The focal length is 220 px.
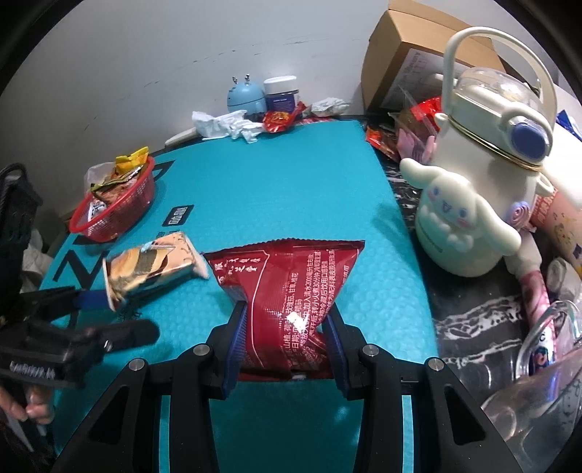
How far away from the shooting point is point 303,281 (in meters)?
0.108

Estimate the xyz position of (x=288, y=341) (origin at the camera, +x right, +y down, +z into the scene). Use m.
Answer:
(0.001, 0.041, 0.093)

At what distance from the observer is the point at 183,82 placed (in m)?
0.387

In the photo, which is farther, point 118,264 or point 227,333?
point 118,264

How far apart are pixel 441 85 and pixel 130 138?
759 millimetres

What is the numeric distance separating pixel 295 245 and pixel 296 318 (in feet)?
0.134

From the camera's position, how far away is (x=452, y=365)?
114mm

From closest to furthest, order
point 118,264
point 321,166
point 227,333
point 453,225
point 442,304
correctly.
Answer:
1. point 227,333
2. point 453,225
3. point 442,304
4. point 118,264
5. point 321,166

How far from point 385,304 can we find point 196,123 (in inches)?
18.70

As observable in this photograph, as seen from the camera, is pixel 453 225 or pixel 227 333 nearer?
pixel 227 333

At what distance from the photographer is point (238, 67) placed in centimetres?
37.0

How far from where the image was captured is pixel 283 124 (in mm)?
354

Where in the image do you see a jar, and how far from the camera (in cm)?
(280, 93), 37.0 cm

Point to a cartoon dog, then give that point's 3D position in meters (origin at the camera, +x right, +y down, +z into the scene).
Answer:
(473, 203), at (0.106, -0.025, 0.093)

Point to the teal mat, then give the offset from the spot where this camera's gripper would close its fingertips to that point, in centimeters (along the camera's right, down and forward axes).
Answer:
(272, 174), offset (-1.9, -13.3, 15.3)

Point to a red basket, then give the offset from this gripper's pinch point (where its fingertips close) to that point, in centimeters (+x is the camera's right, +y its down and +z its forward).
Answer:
(112, 222), offset (-23.5, -7.1, 10.5)

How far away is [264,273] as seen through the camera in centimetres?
11.5

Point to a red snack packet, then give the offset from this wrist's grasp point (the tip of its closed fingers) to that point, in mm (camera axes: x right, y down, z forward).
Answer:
[291,277], offset (1, -22, -19)

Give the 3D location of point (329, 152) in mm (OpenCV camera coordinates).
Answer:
(61, -135, 293)

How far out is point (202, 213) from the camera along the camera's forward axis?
0.257 metres

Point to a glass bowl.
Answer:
[538, 382]

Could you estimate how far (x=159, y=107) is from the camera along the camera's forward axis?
431mm

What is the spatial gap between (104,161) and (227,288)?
2.591 feet
